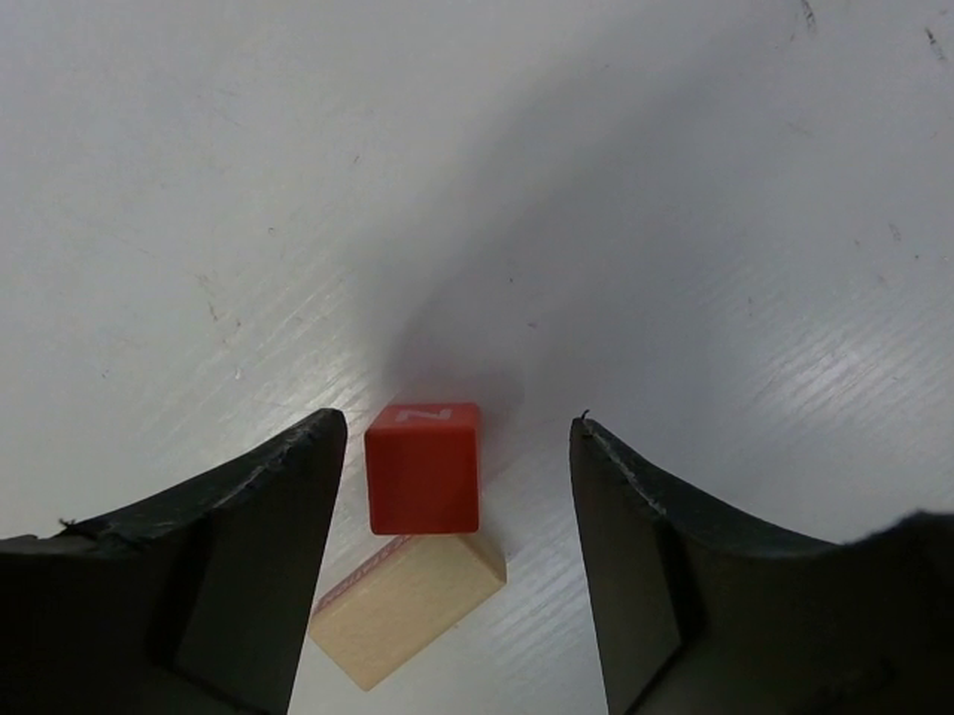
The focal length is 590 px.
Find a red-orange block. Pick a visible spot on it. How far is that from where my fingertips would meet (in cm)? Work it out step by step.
Where the fingertips would meet: at (453, 428), depth ~ 14.9 cm
Red-orange block: at (422, 447), depth ~ 15.2 cm
Ahead = object depth - fingertip depth = 15.2 - 14.9 = 0.3 cm
Right of the fingertips ~ -0.8 cm
Down from the fingertips ~ 0.5 cm
Total distance = sqrt(ahead**2 + right**2 + down**2) = sqrt(0.3**2 + (-0.8)**2 + 0.5**2) = 1.0 cm
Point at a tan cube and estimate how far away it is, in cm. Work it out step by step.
Location: (422, 581)
Edge pixels: (329, 655), (481, 537)
Apparent size = sqrt((481 - 329)**2 + (655 - 537)**2) = 192 px
Actual size ~ 5.9 cm
Depth = focal length * actual size / apparent size = 590 * 5.9 / 192 = 18.1 cm
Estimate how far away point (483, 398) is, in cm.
17.9
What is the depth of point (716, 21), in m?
0.16
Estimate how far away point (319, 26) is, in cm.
16.5
